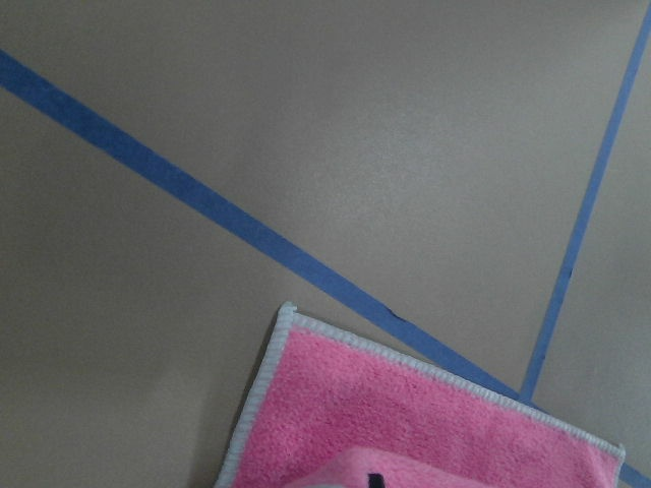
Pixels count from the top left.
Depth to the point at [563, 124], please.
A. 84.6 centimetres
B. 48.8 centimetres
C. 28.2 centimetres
C
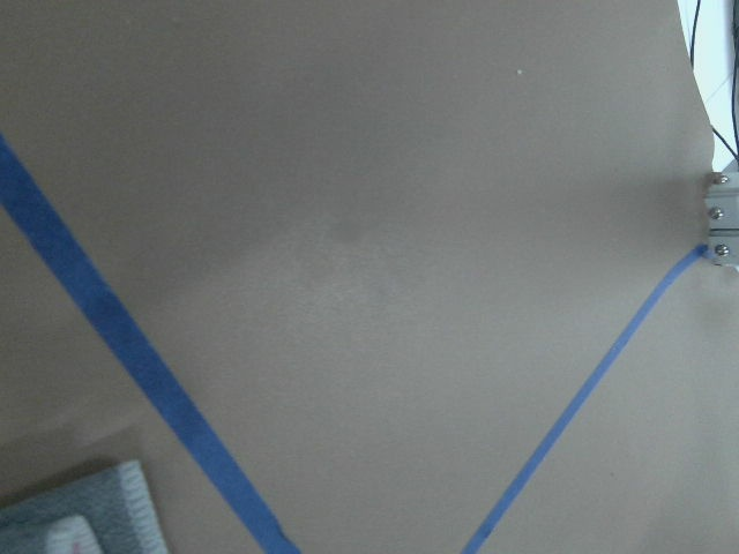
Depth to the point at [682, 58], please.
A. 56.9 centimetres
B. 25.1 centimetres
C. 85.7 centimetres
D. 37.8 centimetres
D
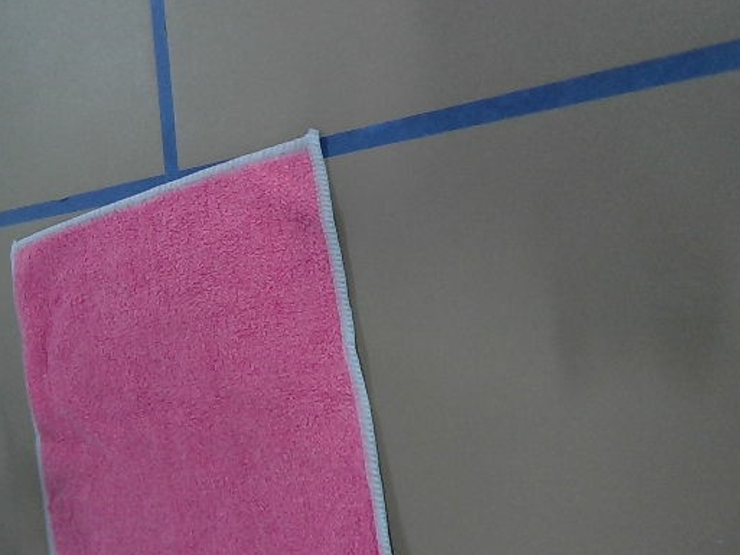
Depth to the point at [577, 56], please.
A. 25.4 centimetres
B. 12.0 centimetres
A
